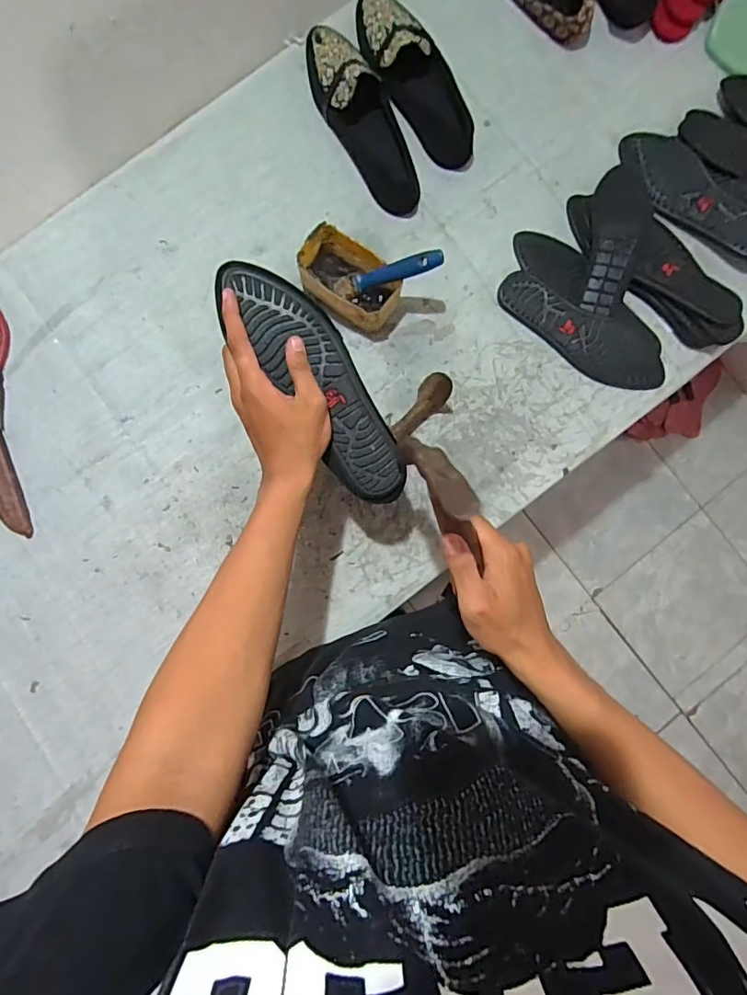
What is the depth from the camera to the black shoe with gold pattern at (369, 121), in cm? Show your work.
Edge pixels: (309, 30), (417, 205)
Physical span across the line of sight ≈ 26.1 cm
Apparent span = √((417 − 309)² + (205 − 30)²) = 206 px
Focal length ≈ 520 px
Distance = focal length × physical span ÷ apparent span = 520 × 26.1 ÷ 206 = 65.9 cm
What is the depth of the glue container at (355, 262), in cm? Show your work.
Edge pixels: (300, 248), (395, 311)
Physical span across the line of sight ≈ 14.3 cm
Apparent span = √((395 − 300)² + (311 − 248)²) = 114 px
Distance = focal length × physical span ÷ apparent span = 520 × 14.3 ÷ 114 = 65.2 cm
